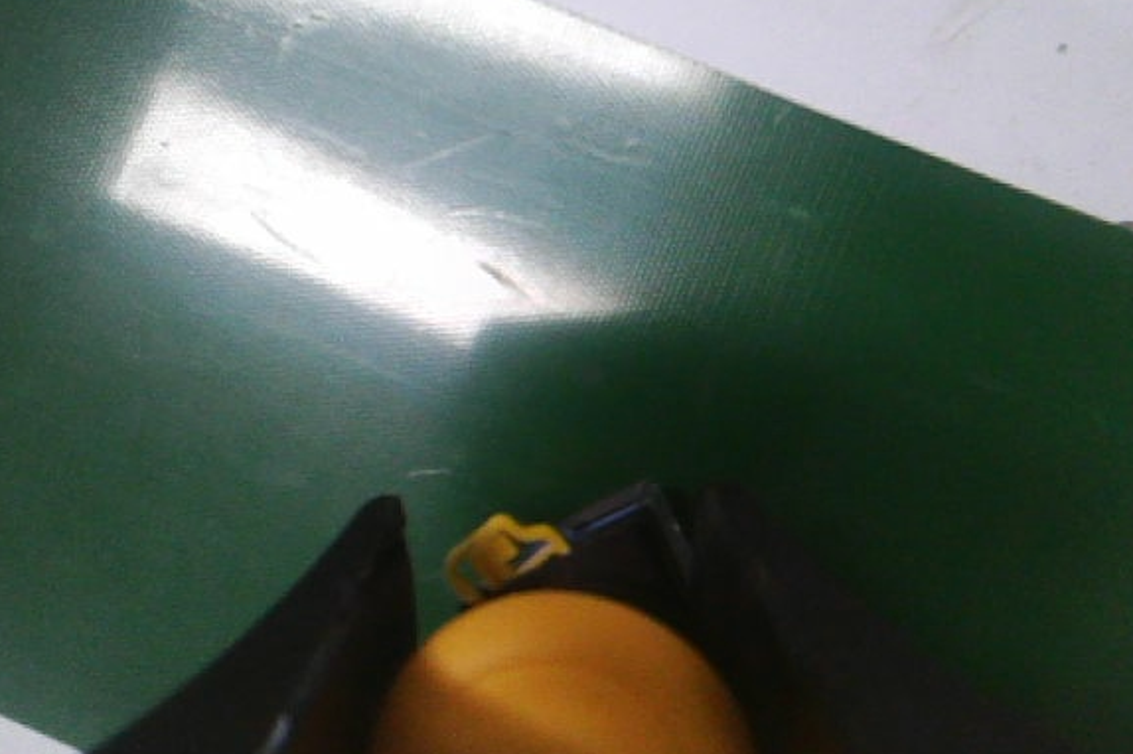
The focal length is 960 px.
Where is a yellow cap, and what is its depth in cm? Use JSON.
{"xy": [547, 695], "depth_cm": 8.4}
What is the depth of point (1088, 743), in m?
0.15
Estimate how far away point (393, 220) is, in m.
0.16
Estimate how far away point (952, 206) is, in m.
0.15
